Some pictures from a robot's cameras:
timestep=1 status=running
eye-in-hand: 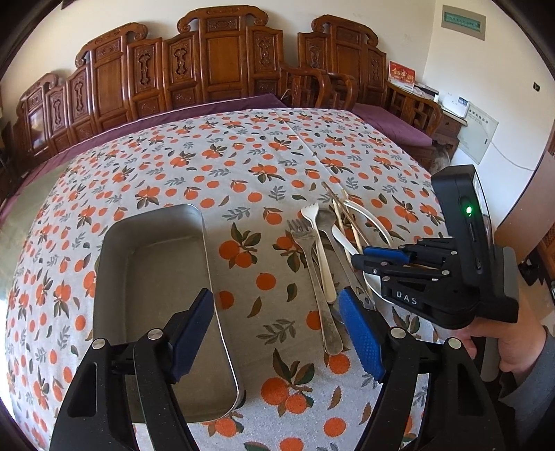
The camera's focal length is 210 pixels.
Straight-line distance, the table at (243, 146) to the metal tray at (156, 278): 31.7 centimetres.
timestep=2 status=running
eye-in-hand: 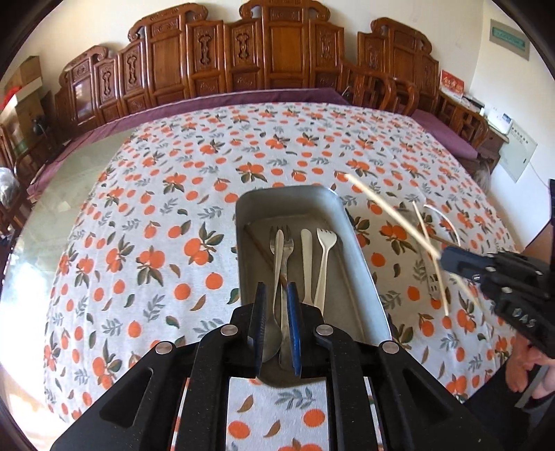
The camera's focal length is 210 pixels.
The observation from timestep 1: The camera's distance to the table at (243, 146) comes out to 41.5 centimetres.
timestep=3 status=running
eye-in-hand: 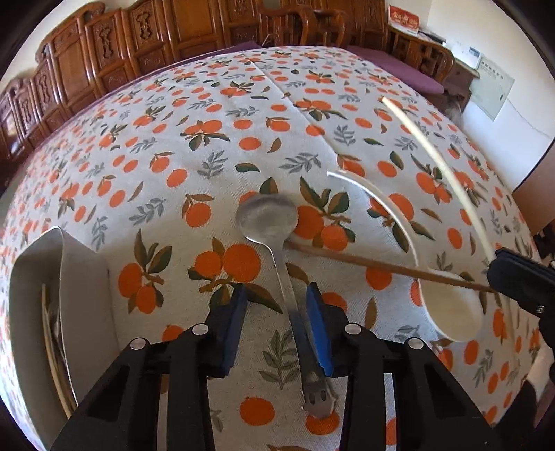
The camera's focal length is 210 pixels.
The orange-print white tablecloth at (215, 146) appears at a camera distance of 19.2 centimetres.
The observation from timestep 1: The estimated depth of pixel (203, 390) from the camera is 14.8 centimetres.
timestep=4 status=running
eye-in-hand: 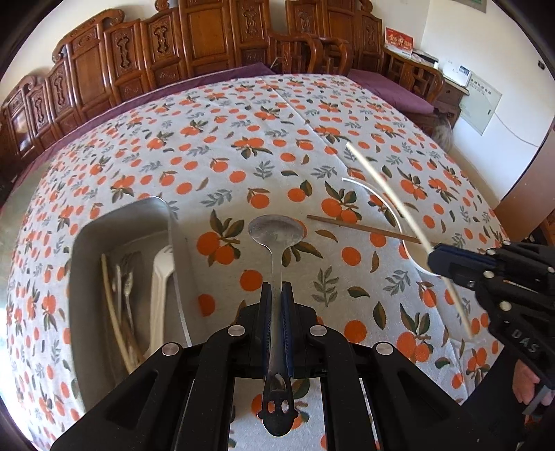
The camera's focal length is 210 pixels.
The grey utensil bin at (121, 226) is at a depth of 18.1 centimetres.
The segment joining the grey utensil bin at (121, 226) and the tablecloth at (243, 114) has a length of 29.6 centimetres.
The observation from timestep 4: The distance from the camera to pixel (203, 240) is 21.1 centimetres.
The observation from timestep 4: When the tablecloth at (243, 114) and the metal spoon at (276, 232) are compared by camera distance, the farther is the tablecloth.
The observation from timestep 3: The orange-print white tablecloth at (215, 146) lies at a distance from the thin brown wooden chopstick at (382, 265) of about 18.2 centimetres.
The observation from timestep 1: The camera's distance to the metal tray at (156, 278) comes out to 21.5 centimetres.
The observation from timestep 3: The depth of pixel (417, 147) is 19.9 centimetres.
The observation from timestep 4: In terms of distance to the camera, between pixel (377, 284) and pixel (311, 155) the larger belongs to pixel (311, 155).
